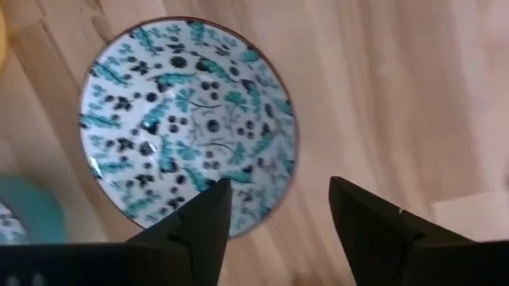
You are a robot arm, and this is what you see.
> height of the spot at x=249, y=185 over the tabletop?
The spot at x=249, y=185 is 0.0 cm above the tabletop.
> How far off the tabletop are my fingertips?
To bring its tips level with the tabletop, the hand must descend 7.3 cm.
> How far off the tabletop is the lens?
The lens's height over the tabletop is 17.6 cm.
